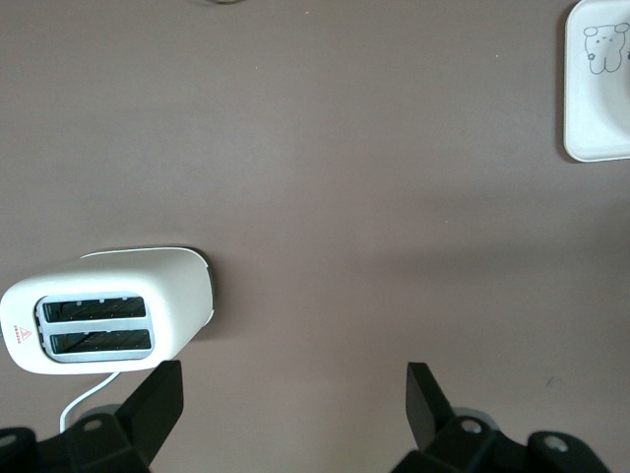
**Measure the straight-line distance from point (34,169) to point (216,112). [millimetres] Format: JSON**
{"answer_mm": 302}

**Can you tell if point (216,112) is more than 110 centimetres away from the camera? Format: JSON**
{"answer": false}

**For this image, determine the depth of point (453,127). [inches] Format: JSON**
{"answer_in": 21.9}

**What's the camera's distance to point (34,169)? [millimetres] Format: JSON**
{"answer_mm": 590}

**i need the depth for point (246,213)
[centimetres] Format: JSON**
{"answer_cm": 58.9}

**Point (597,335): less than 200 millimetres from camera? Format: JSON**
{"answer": false}

